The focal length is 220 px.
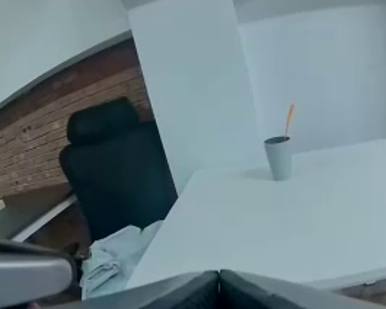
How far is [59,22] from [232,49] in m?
0.876

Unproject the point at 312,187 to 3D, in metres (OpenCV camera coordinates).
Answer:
(0.311, 0.085, 0.519)

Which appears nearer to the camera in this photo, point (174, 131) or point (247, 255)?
point (247, 255)

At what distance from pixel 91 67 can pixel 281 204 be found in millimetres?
1143

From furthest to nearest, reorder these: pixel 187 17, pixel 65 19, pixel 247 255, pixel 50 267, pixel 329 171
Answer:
pixel 65 19, pixel 187 17, pixel 329 171, pixel 247 255, pixel 50 267

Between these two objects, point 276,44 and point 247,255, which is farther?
point 276,44

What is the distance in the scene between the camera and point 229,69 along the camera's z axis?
2.520 feet

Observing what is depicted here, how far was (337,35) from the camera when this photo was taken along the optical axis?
758mm

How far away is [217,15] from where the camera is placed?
2.366ft

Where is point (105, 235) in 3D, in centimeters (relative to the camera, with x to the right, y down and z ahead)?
(-41.9, 37.6, 98.1)

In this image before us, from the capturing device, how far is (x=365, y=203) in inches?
15.09

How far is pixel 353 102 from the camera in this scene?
0.819 metres

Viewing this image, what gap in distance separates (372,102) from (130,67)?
1.160 meters

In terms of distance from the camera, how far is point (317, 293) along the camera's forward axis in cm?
6.6

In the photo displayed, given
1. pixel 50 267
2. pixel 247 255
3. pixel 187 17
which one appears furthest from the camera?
pixel 187 17

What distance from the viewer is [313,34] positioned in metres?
0.787

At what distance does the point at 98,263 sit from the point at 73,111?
2.850ft

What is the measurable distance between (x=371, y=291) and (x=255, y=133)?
0.960 m

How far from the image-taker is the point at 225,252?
0.393m

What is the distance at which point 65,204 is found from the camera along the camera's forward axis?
1.129m

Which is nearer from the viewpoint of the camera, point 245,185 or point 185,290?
point 185,290

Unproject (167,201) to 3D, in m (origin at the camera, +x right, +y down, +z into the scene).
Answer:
(-0.126, 0.223, 1.026)

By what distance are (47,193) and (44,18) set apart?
101.5cm
